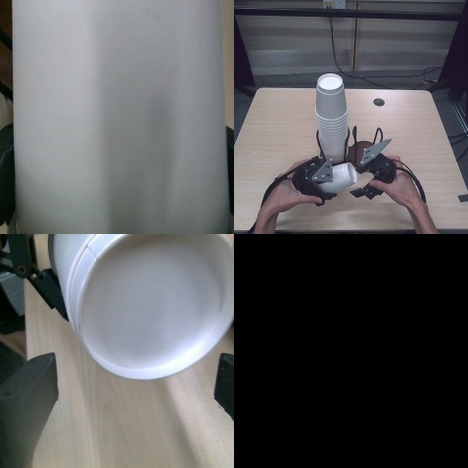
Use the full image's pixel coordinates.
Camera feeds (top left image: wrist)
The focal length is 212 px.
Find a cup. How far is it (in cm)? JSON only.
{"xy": [120, 117], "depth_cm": 5.3}
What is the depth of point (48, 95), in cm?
5.6
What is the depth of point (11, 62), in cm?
20.1
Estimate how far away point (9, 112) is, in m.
0.170
